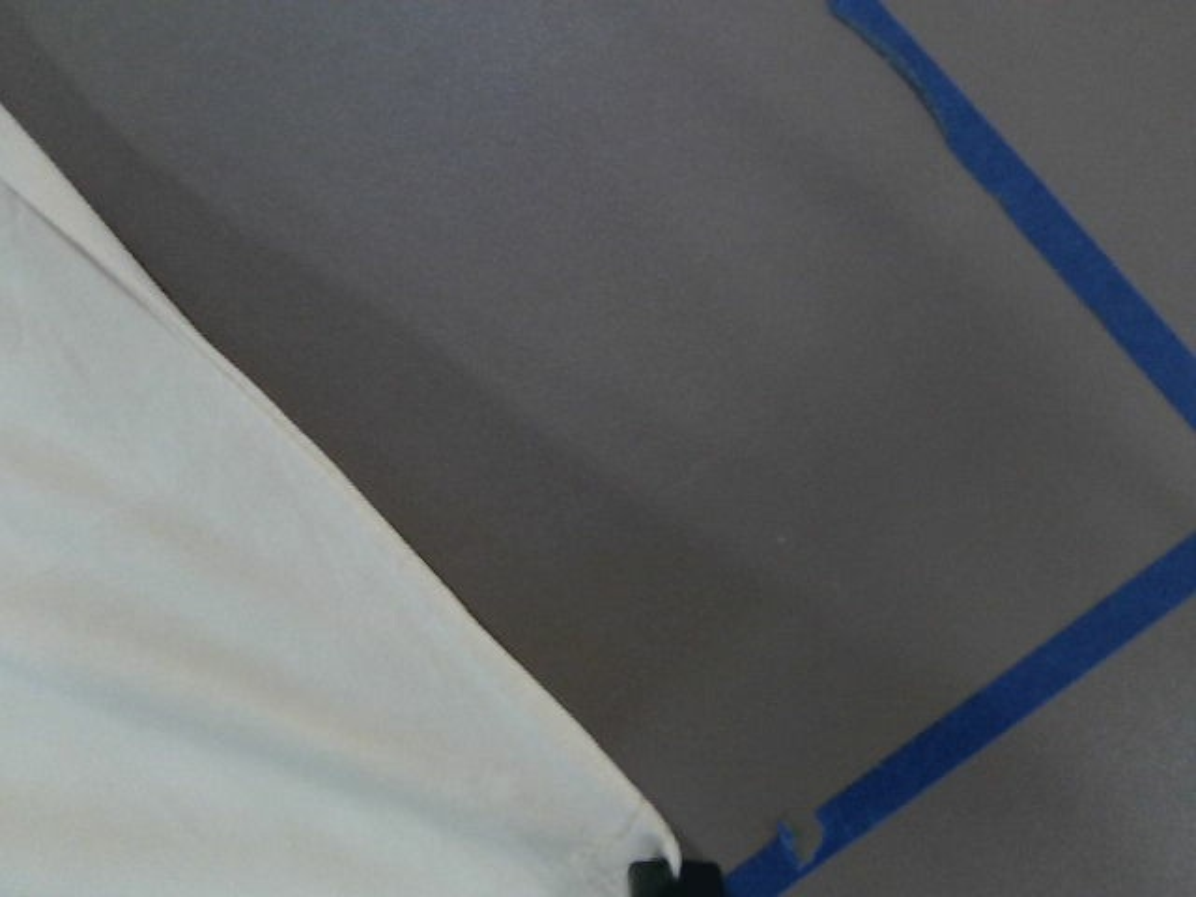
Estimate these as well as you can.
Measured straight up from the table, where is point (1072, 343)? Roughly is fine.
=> Approximately 0 centimetres.
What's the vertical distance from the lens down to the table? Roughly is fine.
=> Approximately 20 centimetres.
